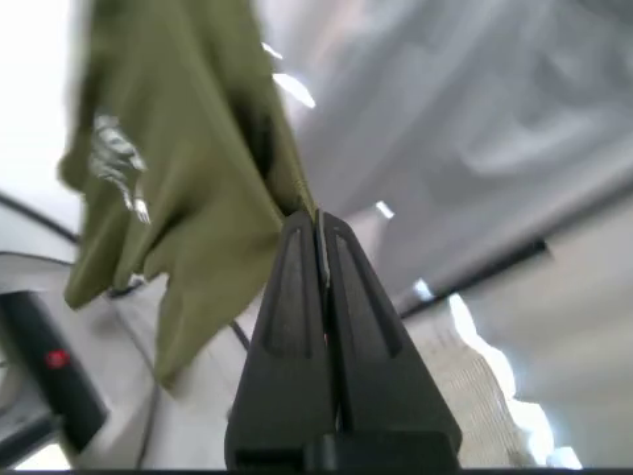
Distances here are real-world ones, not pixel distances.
Question: So how far is the point at (485,136) from the point at (447,75)?
Answer: ~7.6 inches.

Question: How far from the camera would you say the point at (607,251) is?
Answer: ~43.2 inches.

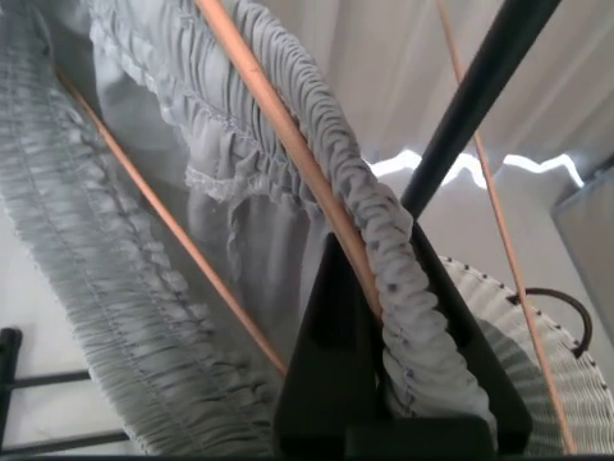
Question: So how far is the point at (554,163) from the point at (82,400)?
Answer: ~63.6 inches.

Question: How far from the camera would you say the point at (554,163) is?
Answer: ~56.0 inches.

